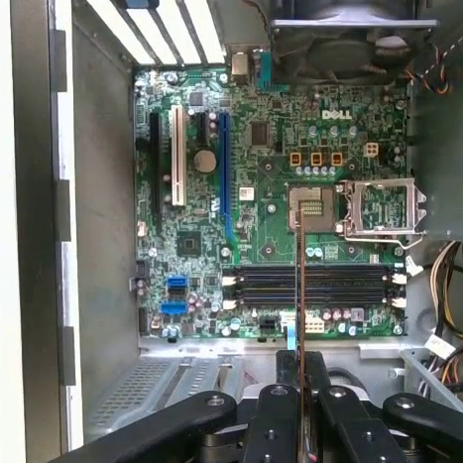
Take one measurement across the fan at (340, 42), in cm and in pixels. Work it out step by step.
True span ≈ 8.9 cm
Opposite edges: (273, 42), (424, 42)
Span in pixels = 424 − 273 = 151 px
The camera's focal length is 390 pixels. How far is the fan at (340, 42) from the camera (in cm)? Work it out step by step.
Depth = focal length × true span / span in pixels = 390 × 8.9 / 151 = 23.0 cm
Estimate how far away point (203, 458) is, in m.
0.102
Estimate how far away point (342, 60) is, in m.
0.260
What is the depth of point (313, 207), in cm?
35.3
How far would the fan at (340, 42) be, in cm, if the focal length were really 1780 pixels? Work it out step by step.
Depth = focal length × true span / span in pixels = 1780 × 8.9 / 151 = 104.9 cm
